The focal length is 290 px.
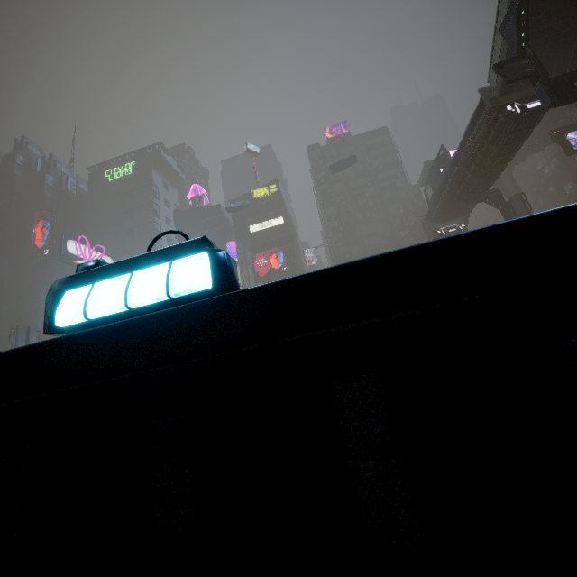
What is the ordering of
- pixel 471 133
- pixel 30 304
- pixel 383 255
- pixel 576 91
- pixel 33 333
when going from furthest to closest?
pixel 30 304
pixel 33 333
pixel 471 133
pixel 576 91
pixel 383 255

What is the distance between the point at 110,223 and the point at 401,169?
74102 millimetres

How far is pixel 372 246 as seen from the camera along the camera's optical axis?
180 ft

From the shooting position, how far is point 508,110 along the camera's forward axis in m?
20.2

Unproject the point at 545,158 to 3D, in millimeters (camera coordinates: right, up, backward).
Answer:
(52946, 26797, -59344)

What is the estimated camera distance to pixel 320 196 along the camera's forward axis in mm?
59344

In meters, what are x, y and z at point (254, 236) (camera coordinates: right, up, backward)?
(-7.39, 11.34, -63.09)

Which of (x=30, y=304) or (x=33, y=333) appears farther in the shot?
(x=30, y=304)

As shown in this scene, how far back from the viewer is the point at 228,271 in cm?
175

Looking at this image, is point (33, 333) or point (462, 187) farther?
point (33, 333)

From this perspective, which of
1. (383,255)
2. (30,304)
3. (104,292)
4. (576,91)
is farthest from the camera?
(30,304)

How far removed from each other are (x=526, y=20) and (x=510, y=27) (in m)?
0.94

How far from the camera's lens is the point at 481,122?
22.1 metres

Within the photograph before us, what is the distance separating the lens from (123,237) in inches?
2975

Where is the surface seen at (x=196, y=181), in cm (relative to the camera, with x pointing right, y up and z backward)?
(-2306, 2666, -7200)

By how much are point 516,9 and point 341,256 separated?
40.7 m

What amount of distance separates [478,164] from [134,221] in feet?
255

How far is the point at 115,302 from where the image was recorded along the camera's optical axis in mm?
1772

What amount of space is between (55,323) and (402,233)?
191 feet

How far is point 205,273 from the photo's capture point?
1698 millimetres

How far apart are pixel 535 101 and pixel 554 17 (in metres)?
4.38

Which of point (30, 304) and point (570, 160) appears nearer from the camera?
point (570, 160)

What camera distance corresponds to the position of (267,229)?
61625 mm
